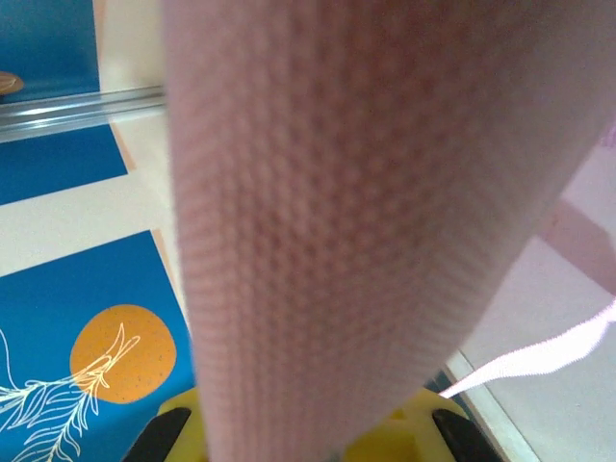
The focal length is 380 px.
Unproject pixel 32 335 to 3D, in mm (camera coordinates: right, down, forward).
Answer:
(-425, 162, 580)

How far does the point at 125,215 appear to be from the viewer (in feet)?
2.184

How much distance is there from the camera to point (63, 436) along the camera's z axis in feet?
1.890

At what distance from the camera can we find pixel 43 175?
620 millimetres

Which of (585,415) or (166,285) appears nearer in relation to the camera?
(585,415)

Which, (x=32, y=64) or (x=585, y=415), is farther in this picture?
(x=32, y=64)

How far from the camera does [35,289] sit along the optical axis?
591mm

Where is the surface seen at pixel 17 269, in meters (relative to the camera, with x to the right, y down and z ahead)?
(-0.451, 0.059, 0.585)

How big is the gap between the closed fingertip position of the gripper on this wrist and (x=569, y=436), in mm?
252

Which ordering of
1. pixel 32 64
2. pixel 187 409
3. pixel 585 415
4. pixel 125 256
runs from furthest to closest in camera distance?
pixel 125 256
pixel 32 64
pixel 585 415
pixel 187 409

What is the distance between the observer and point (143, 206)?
682 millimetres

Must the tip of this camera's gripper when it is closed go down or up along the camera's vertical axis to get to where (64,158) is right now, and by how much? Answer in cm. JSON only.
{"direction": "up", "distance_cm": 15.7}

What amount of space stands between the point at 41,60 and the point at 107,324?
0.409 metres

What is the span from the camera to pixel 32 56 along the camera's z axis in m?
0.504

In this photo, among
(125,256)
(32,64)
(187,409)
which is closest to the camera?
(187,409)

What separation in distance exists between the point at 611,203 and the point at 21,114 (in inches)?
29.59

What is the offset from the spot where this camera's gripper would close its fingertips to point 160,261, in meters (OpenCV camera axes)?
(-0.264, 0.021, 0.585)

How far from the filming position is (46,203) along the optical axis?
61.6cm

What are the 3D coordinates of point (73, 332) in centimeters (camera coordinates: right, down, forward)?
(-37.5, 16.4, 60.4)

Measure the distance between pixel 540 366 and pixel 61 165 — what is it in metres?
0.716

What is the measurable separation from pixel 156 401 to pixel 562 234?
2.143ft

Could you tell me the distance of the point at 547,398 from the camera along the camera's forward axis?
0.251m

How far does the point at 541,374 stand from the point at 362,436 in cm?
25.1

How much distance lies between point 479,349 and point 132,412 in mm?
576

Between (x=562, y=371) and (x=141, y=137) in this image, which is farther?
(x=141, y=137)

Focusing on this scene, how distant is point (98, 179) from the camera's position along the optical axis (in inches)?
25.79

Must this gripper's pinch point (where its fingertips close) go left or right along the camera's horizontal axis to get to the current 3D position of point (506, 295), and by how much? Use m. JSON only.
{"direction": "right", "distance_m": 0.133}
